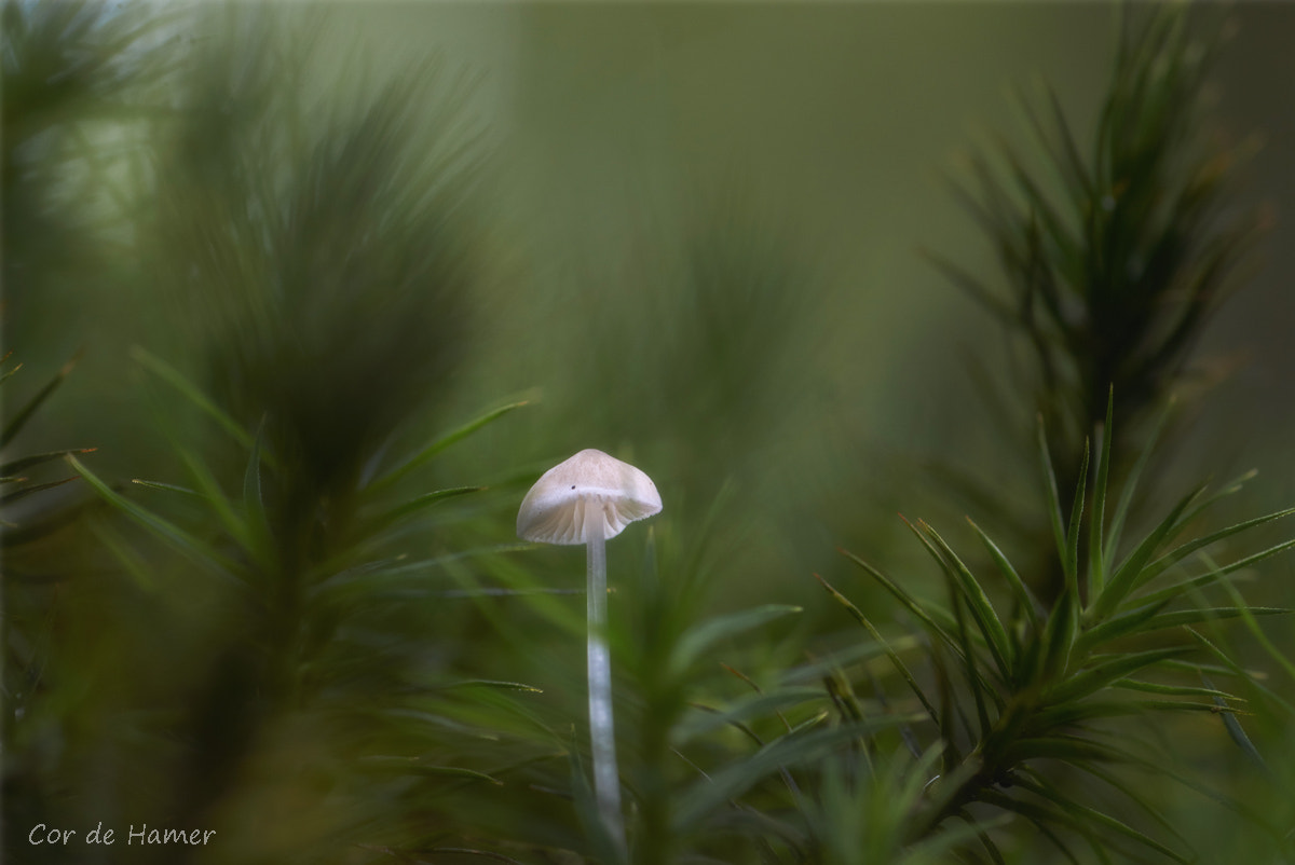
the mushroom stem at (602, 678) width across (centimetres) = 0.1
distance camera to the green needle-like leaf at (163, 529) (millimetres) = 38
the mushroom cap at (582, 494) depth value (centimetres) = 4.6
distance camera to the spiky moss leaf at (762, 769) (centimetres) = 3.4
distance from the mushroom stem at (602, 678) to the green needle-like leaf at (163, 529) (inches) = 0.8
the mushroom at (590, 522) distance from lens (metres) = 0.047
